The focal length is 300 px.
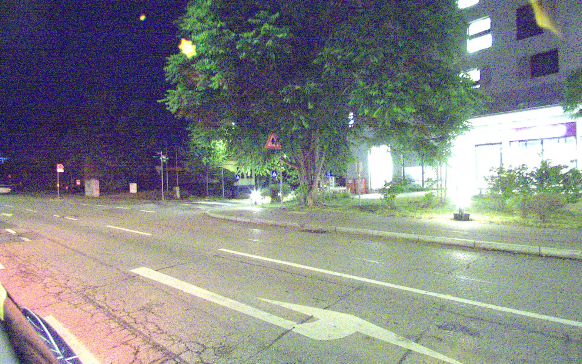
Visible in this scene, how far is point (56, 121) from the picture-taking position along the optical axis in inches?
1489

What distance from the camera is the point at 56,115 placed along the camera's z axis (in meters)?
37.9

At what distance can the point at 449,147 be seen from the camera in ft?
33.5

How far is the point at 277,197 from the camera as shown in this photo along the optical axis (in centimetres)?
2112

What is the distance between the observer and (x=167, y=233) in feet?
28.2

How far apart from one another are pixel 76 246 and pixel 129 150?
24977 millimetres

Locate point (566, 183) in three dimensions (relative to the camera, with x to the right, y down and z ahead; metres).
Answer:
(8.25, 0.09, 8.89)

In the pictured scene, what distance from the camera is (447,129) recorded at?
11.3m

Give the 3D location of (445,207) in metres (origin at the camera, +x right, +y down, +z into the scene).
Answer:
(5.90, 0.97, 11.22)

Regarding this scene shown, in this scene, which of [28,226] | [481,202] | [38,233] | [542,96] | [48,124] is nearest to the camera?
[38,233]

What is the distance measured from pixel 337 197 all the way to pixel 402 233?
41.4ft

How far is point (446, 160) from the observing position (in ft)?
35.6

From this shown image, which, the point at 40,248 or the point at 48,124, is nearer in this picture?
the point at 40,248

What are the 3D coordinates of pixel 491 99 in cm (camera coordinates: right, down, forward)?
(613, -236, 903)

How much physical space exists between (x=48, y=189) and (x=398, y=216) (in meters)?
48.7

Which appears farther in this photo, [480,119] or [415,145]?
[480,119]

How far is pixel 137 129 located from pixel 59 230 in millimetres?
25712

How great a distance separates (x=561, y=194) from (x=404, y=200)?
7.50m

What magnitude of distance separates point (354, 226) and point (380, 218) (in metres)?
1.49

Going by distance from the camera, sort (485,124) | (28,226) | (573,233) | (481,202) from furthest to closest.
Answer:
(485,124) → (481,202) → (28,226) → (573,233)

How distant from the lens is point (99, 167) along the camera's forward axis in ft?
97.0

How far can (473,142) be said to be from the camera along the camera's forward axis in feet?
68.7

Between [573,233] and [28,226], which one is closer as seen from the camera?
[573,233]
